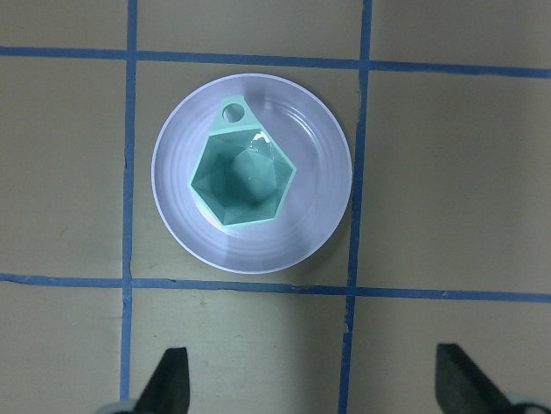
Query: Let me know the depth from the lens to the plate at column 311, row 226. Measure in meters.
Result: 0.425 m
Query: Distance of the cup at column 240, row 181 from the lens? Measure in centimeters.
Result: 42.8 cm
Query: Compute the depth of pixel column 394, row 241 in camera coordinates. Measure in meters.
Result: 0.438 m
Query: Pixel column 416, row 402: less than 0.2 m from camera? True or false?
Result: false
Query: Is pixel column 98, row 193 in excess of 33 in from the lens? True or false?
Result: false
